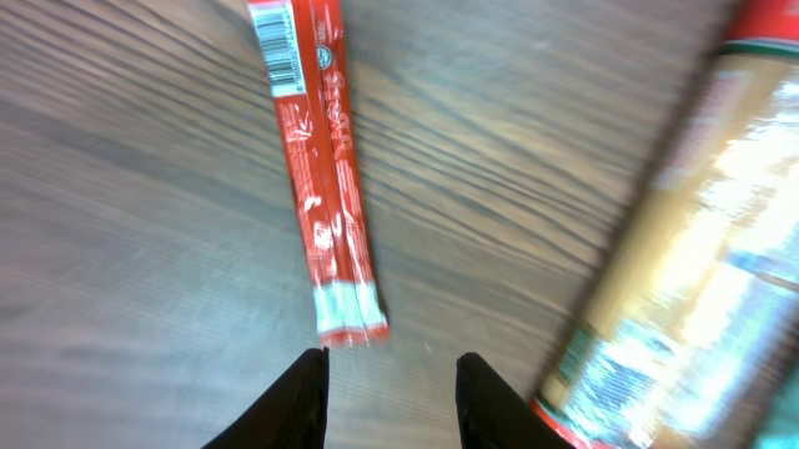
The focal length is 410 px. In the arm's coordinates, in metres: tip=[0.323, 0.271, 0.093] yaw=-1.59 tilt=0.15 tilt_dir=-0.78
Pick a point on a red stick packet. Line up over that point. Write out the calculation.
Red stick packet: at (292, 23)
Going straight down, the gripper lands at: (374, 233)
Error right in the picture ≈ -0.030 m
Error up in the picture ≈ 0.086 m
Picture right, in the arm's axes = (cos(yaw), sin(yaw)) = (cos(-1.59), sin(-1.59)) = (-0.019, -1.000)
Picture up, in the arm's axes = (-sin(yaw), cos(yaw)) = (1.000, -0.019)
Move = error right × picture right + error up × picture up = -0.030 × (-0.019, -1.000) + 0.086 × (1.000, -0.019) = (0.087, 0.028) m
Target = tip + move = (0.323, 0.271) + (0.087, 0.028) = (0.410, 0.299) m
Distance to move = √(0.087² + 0.028²) = 0.091 m
Lined up to begin with (within 0.02 m)? 0.091 ≥ 0.02, so no
